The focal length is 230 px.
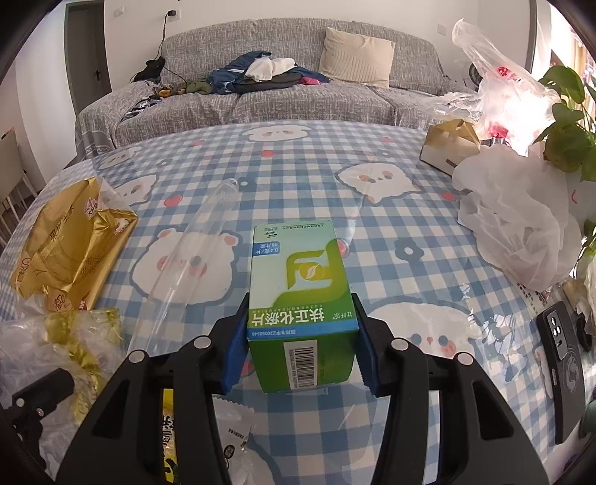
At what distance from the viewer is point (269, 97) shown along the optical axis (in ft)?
2.491

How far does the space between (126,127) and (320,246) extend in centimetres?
113.4

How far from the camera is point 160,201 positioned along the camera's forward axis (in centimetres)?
23.0

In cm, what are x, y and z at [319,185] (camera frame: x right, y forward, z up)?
(1.7, 25.1, 6.4)

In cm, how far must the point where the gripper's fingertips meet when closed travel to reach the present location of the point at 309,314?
3.3

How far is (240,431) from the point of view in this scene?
0.096 metres

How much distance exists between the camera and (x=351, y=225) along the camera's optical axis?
21.0 cm

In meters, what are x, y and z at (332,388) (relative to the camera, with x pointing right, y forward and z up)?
(0.017, 0.118, -0.087)

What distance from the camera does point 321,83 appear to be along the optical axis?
3.165ft

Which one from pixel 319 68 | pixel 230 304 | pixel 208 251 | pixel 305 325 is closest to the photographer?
pixel 305 325

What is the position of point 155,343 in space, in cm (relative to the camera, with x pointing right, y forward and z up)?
(-10.5, 12.7, -7.1)

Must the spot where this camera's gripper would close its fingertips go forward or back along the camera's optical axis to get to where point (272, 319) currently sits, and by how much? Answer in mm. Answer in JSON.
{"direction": "back", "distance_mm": 34}

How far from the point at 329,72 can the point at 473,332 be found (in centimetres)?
138.8

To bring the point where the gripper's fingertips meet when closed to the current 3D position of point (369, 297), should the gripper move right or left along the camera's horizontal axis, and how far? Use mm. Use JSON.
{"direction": "right", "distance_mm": 47}

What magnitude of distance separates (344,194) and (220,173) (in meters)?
0.154

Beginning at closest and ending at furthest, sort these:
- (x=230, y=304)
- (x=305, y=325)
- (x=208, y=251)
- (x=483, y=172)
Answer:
(x=305, y=325) < (x=230, y=304) < (x=208, y=251) < (x=483, y=172)

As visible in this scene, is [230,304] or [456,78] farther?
[456,78]

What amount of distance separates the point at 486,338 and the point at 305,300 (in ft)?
0.525

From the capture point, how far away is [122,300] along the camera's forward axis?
5.70 inches

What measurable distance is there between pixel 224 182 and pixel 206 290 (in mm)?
142

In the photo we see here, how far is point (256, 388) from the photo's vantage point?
117 millimetres

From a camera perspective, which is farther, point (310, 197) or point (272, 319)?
point (310, 197)

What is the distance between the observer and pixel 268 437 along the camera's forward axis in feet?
0.313

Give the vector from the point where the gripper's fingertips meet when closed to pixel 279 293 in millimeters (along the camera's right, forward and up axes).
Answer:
(-12, -24, 13)

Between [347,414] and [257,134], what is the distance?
0.387m

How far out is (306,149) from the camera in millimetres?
313

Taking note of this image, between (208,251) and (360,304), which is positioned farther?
(208,251)
